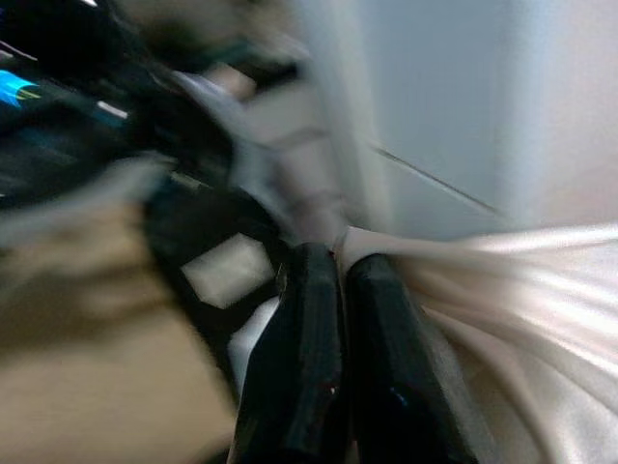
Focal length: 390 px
<question>From the camera's point of view, which is nearer: the point at (438,270) or the point at (493,41)?</question>
<answer>The point at (438,270).</answer>
<question>Can you estimate how far the point at (438,270) is from the point at (574,305), in centimeters?</question>
<answer>Approx. 3.5 cm.</answer>
<question>Depth to the point at (574,305), please. Give it in centimeters.</question>
<answer>Approx. 9.3 cm.</answer>
<question>Given the point at (586,357) and the point at (547,31), return the one farther from the camera.</question>
<answer>The point at (547,31).</answer>
<question>From where the camera is, is the point at (596,414) the more distant one compared to the point at (409,170)? Write 1 for yes and 0 for no.</question>
<answer>0</answer>
<question>How far apart, point to point, are the point at (409,170) and the point at (547,31), in centimeters?</question>
<answer>Approx. 12.7 cm.</answer>
